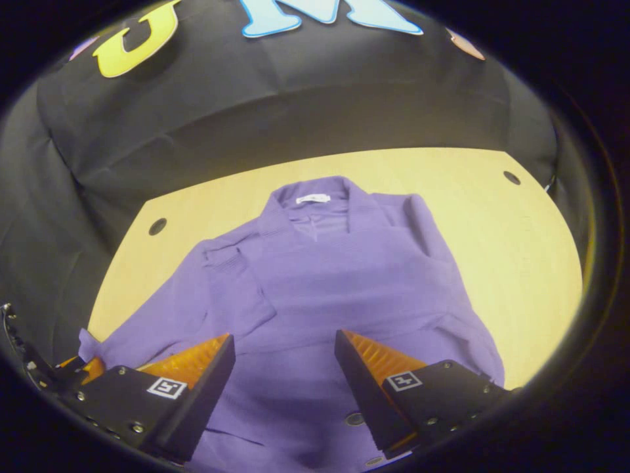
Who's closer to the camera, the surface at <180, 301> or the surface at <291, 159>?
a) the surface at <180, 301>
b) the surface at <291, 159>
a
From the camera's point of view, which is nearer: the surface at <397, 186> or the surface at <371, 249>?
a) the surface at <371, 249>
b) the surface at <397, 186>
a
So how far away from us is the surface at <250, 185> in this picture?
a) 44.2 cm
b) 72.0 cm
a
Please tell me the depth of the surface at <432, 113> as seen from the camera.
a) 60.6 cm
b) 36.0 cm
b
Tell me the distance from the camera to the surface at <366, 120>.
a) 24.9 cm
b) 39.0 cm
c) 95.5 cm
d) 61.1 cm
b
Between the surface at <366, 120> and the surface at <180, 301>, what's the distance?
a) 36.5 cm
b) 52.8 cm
b
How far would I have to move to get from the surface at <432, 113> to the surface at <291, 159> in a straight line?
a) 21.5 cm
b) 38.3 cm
b
